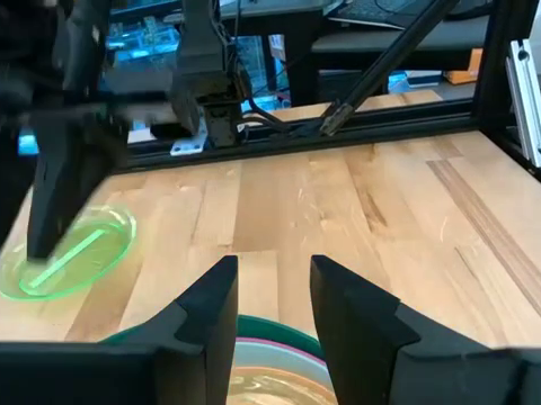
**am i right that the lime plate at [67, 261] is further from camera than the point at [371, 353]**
yes

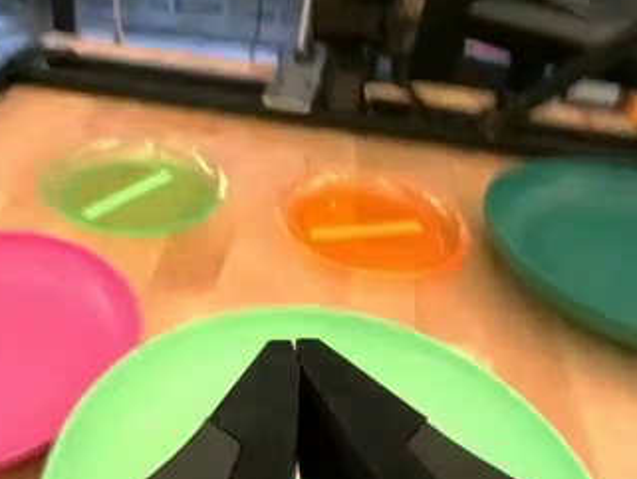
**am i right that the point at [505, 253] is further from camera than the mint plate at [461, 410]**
yes

